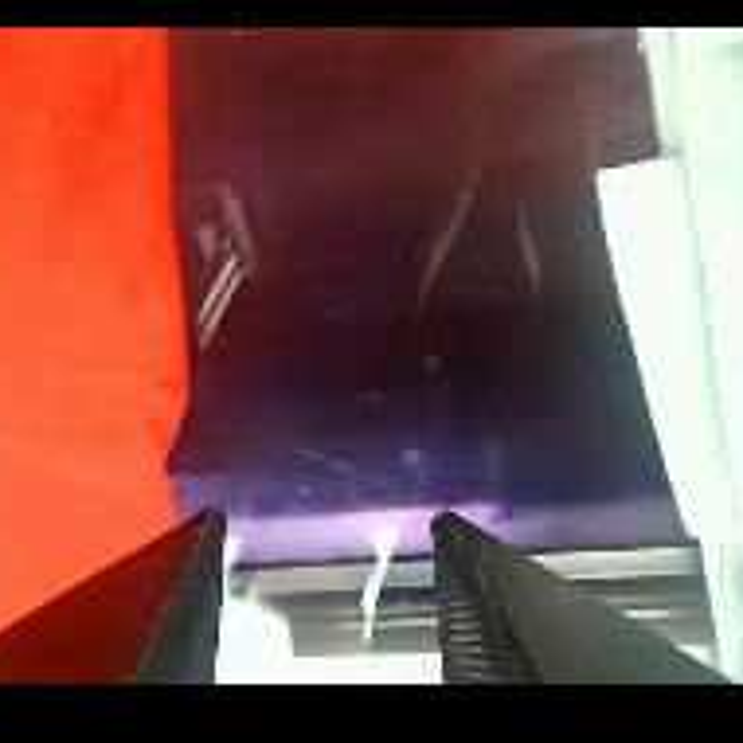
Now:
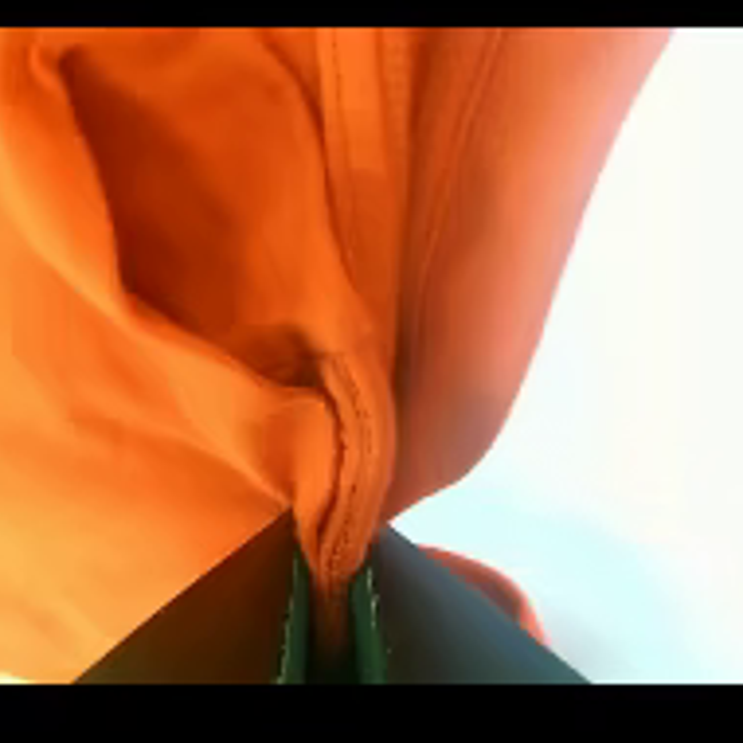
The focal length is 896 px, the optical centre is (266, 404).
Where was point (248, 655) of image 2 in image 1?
on the gripper
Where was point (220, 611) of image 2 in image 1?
on the gripper
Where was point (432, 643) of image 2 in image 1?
on the gripper
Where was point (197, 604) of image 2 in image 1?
on the gripper
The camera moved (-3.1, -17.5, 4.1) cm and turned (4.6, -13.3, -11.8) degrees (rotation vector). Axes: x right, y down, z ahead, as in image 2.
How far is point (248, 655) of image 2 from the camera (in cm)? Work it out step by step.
Same point in image 1: it moves with the camera, so can't triangulate
Depth by eye: about 10.7 cm
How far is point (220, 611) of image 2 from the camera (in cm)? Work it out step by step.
Same point in image 1: it moves with the camera, so can't triangulate
Depth by eye: about 11.8 cm
